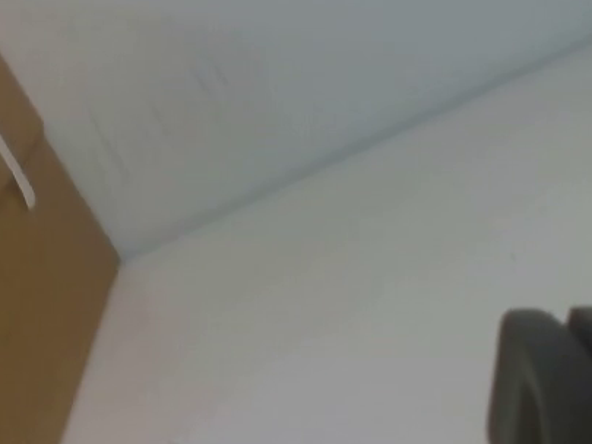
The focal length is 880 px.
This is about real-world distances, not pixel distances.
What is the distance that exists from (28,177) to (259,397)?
0.933 ft

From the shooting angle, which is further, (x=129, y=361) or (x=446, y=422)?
(x=129, y=361)

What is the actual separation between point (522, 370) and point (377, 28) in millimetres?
671

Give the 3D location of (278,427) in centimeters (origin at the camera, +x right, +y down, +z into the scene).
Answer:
(-1.0, 11.6, 50.4)

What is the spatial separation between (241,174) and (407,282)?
0.272m

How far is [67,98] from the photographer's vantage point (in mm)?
749

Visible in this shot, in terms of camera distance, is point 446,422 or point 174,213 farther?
point 174,213

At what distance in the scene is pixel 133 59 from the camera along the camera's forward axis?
0.740 metres

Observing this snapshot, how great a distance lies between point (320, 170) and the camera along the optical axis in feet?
2.619

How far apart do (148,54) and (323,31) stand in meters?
0.150

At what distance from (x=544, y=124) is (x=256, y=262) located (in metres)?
0.239

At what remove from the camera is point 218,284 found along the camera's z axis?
0.694 meters

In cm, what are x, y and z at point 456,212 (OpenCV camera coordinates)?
(11.0, -0.7, 62.2)

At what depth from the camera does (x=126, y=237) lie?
81.9cm

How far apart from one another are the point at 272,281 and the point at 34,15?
0.300 m

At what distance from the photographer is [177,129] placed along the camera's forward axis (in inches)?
30.47

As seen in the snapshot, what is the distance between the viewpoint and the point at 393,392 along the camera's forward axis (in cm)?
48.5

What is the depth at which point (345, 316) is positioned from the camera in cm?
57.0

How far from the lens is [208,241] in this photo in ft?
2.545

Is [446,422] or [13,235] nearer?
[446,422]

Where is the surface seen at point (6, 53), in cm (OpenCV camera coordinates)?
(-24.5, -14.3, 73.0)
